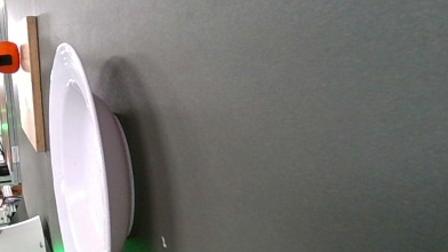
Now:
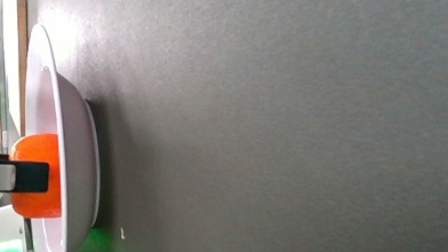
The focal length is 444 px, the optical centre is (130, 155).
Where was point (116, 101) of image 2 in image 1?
[149, 113]
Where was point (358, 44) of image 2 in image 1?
[425, 52]
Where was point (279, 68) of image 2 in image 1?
[338, 77]
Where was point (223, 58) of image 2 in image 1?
[274, 69]
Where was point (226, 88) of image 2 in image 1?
[279, 98]
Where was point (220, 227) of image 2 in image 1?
[278, 230]
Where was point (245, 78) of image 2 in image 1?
[300, 87]
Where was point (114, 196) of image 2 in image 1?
[153, 206]
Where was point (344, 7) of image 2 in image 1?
[408, 19]
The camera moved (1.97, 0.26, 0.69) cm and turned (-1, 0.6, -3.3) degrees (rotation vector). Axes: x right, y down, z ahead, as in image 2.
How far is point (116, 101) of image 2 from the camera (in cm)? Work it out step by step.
In image 1: (149, 113)
Lens distortion: small
Without the rotation = (149, 113) rotated by (1, -0.6, 3.3) degrees = (147, 106)
Parallax in x = 147 - 116 = 31 px
Pixels from centre = 147 - 130 = 17 px
Depth = (focal length * move right - pixels from centre * move ahead) / parallax = (444 * 1.97 - 17 * 0.69) / 31 = (874.68 - 11.73) / 31 = 862.95 / 31 = 27.8 cm
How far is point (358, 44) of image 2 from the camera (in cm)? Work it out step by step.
In image 1: (425, 52)
Lens distortion: too large to triangulate
Depth ~ 9.7 cm
